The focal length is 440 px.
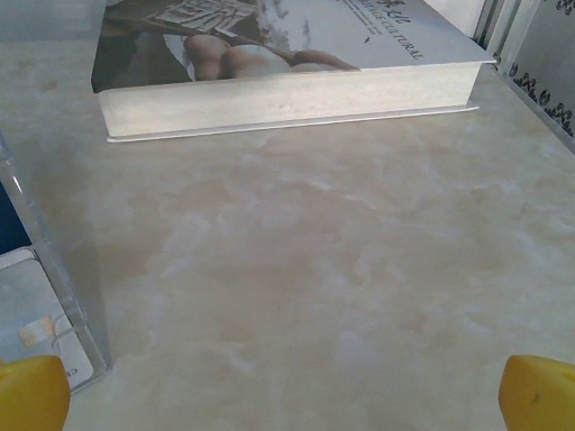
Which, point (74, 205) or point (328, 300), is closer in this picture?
point (328, 300)

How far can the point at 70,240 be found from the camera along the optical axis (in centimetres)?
22.7

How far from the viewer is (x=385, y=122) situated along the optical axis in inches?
12.53

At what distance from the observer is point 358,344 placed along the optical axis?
193 mm

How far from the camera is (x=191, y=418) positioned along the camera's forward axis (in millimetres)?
168

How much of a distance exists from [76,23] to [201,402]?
0.39 meters

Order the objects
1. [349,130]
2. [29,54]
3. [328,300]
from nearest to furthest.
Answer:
[328,300], [349,130], [29,54]

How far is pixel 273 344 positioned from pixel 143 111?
0.17 meters

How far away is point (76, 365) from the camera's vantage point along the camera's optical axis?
0.556ft

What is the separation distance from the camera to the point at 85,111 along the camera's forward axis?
0.31m

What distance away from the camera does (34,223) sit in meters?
0.16

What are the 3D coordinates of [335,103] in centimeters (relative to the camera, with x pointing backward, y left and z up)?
(-30.2, -3.3, 7.6)

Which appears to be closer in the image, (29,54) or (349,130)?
(349,130)

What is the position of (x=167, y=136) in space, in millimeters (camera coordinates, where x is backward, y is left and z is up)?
(-289, 79, 52)

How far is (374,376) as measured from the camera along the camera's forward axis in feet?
0.60

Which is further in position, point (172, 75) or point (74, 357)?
point (172, 75)

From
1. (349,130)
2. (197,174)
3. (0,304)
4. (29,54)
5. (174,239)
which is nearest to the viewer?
(0,304)

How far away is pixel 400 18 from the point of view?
354 millimetres

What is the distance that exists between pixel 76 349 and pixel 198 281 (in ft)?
0.20

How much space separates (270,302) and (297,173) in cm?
9.6

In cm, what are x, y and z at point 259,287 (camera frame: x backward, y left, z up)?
(-21.1, 1.3, -3.5)

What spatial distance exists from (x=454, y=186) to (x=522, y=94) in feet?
0.81

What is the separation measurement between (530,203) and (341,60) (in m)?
0.15
